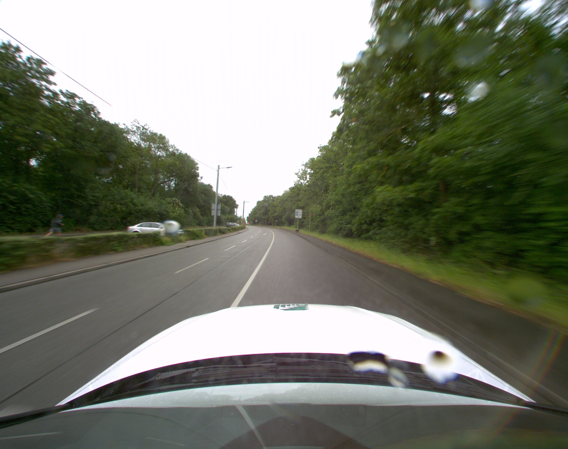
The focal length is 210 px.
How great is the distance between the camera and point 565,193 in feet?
13.8

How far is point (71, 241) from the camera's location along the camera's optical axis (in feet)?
26.9

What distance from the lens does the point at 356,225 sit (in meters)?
16.9

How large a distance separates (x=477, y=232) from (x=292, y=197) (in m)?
47.3

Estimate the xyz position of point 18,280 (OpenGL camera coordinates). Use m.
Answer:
(-7.09, -1.48, -5.59)

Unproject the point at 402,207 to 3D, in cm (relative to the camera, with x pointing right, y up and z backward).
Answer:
(628, 87, -1170)

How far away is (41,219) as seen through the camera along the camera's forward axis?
2428cm

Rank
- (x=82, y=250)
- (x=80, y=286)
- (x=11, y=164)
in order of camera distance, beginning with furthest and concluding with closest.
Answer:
(x=11, y=164)
(x=82, y=250)
(x=80, y=286)

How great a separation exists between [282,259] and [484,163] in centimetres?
728

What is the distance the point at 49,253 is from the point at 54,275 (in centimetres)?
176

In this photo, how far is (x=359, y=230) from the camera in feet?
55.6

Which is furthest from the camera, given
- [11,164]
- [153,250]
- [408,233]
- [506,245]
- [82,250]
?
[11,164]

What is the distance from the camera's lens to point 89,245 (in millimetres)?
9090

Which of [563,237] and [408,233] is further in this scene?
[408,233]

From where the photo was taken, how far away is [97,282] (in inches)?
229

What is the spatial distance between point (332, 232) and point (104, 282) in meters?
22.3

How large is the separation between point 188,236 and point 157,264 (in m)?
11.0

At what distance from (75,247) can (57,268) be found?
1.97 m

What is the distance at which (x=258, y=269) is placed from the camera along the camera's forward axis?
737 centimetres

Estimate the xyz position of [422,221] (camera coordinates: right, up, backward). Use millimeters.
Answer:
(5448, 50, -8627)

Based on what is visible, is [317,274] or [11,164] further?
[11,164]

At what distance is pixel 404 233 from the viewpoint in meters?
11.7

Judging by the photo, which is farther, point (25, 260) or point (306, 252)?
point (306, 252)
